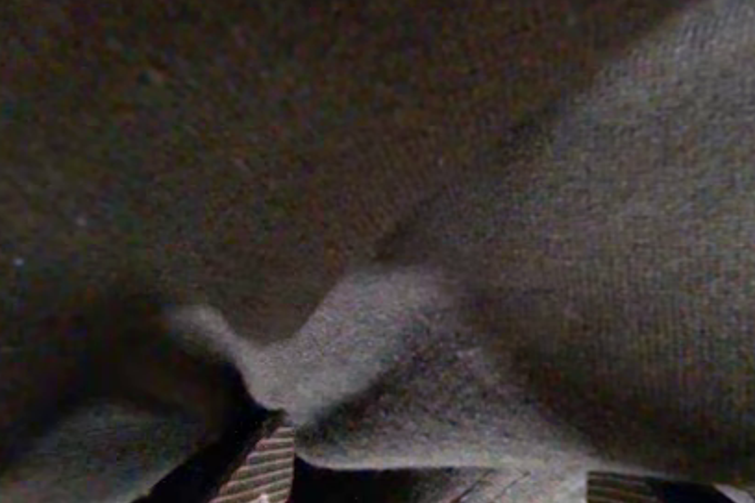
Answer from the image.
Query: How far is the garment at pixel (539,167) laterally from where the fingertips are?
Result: right by 1.1 cm
